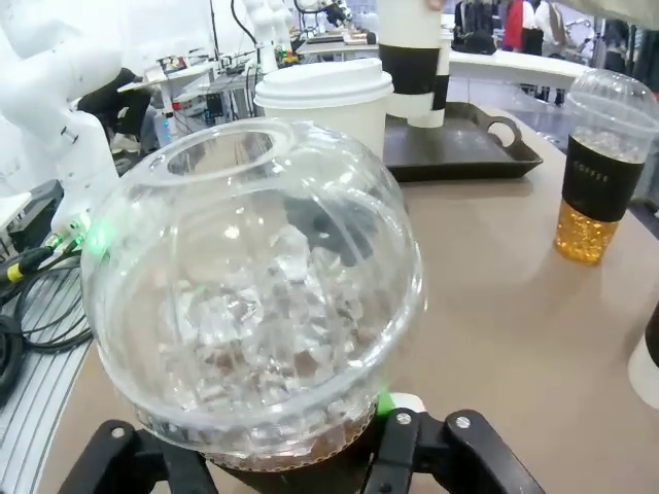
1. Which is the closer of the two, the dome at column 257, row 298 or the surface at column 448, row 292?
dome at column 257, row 298
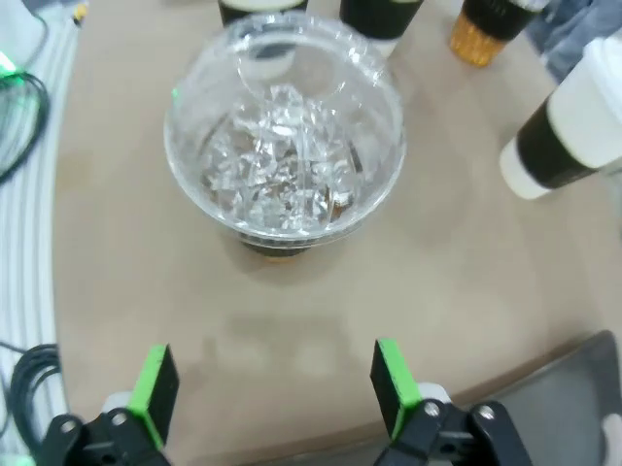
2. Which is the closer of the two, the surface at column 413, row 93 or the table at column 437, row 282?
table at column 437, row 282
